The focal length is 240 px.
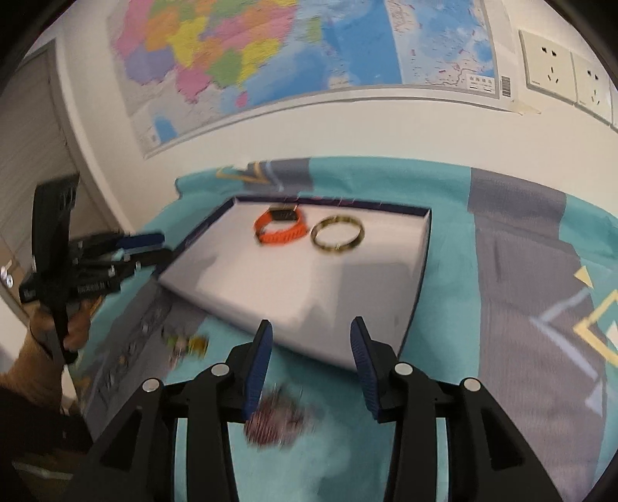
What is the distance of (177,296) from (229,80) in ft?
1.26

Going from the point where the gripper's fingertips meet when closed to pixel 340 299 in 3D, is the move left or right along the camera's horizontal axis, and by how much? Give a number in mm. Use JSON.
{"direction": "right", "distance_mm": 25}

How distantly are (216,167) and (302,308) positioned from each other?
1.471ft

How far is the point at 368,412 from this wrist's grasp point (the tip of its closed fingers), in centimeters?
7.3

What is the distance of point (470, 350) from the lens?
0.14 m

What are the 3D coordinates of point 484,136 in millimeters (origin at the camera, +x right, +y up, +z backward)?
(233, 175, -217)

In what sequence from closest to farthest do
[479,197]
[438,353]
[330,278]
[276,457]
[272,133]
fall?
[276,457], [438,353], [330,278], [479,197], [272,133]

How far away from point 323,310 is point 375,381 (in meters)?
0.13

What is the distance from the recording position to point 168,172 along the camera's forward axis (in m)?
0.59

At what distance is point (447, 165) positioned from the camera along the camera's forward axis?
270 millimetres

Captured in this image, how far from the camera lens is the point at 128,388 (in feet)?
0.58

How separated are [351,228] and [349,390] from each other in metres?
0.19

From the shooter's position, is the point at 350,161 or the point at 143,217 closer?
the point at 350,161

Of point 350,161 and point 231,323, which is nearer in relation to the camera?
point 231,323

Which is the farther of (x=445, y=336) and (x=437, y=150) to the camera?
(x=437, y=150)

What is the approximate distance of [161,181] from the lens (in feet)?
2.12

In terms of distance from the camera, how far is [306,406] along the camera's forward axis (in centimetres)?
14.9

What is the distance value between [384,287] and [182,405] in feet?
0.61

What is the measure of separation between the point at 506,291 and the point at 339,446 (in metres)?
0.19

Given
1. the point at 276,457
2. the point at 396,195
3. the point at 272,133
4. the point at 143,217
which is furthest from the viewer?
the point at 143,217

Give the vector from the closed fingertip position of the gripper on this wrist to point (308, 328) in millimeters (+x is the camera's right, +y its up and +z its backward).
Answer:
(-3, -15, -66)

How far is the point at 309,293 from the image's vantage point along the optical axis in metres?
0.22

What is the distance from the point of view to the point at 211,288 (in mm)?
259

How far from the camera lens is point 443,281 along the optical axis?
196 millimetres

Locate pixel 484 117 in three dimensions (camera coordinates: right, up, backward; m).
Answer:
(0.228, 0.195, -0.199)

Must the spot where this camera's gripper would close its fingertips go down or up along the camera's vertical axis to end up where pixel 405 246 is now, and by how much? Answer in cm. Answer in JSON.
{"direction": "up", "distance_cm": 5.8}

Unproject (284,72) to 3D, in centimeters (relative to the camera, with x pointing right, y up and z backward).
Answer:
(-4.1, 30.5, -27.5)
